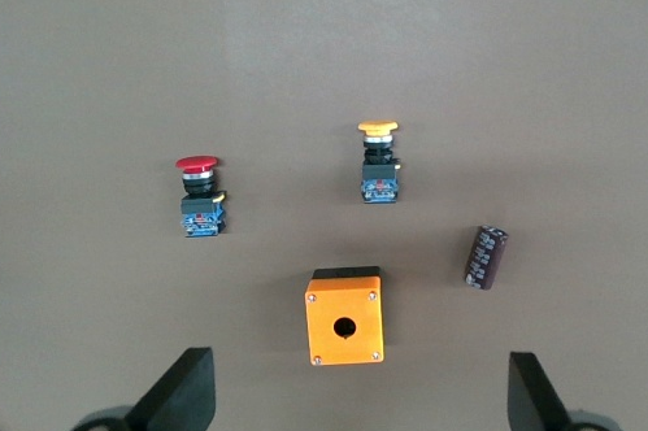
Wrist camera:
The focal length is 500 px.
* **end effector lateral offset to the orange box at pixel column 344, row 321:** 41mm to the left
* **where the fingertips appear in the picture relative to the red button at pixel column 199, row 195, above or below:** below
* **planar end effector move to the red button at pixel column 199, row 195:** 184mm to the left / 7mm up
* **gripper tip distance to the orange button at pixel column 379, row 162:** 342mm
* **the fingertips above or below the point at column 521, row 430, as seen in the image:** above
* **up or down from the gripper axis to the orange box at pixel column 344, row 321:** down
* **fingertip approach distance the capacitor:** 342mm
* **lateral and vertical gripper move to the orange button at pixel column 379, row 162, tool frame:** 5mm to the left / 39mm up
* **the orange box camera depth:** 504mm
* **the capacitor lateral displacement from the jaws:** 105mm to the right
